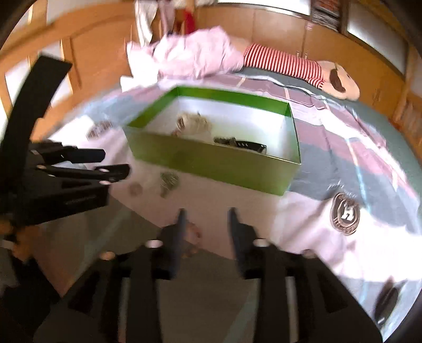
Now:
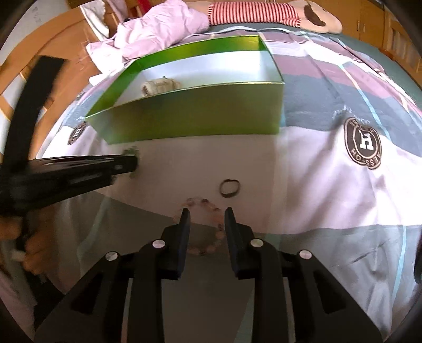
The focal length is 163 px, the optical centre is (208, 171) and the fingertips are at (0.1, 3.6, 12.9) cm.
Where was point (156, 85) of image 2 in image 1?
[190, 120]
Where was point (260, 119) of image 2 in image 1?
[272, 184]
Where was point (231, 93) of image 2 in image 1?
[257, 160]
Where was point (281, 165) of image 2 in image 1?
[278, 221]
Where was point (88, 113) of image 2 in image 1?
[121, 122]
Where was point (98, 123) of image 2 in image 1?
[129, 134]
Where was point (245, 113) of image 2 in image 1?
[264, 176]
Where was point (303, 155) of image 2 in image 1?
[296, 216]
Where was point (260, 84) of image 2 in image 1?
[284, 160]
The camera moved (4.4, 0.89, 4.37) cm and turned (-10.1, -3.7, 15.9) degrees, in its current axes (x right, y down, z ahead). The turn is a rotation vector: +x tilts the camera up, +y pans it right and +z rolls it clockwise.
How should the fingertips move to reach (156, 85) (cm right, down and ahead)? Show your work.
Same point in image 1: (190, 120)
Lens distortion: too large to triangulate
Estimated depth: about 25.3 cm
Right of the camera: about -9.5 cm
Down from the camera: about -15.5 cm
Offset = (right, down, depth) - fingertips = (-9.5, -15.5, 25.3) - (0.1, 3.6, 12.9) = (-9.6, -19.1, 12.4) cm
Between the fingers? no
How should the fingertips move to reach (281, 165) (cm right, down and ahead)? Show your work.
Same point in image 1: (278, 221)
Lens distortion: too large to triangulate
Estimated depth: about 16.1 cm
Right of the camera: about 7.8 cm
Down from the camera: about -0.7 cm
Offset = (right, down, depth) - fingertips = (7.8, -0.7, 16.1) - (0.1, 3.6, 12.9) = (7.7, -4.3, 3.2) cm
Between the fingers? no
